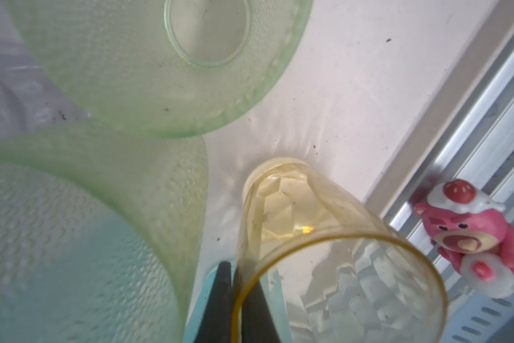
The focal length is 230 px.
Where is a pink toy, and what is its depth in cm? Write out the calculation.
Position in the image: (464, 223)
Edges: (453, 267), (501, 212)
Span in the image = √((501 - 453)² + (267 - 212)²) = 73 px
Real span ≈ 4.3 cm
Distance from the camera = focal length × real span / span in the image = 230 × 4.3 / 73 = 13.5 cm
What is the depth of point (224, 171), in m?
0.154
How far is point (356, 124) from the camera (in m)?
0.139
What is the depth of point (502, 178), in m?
0.149
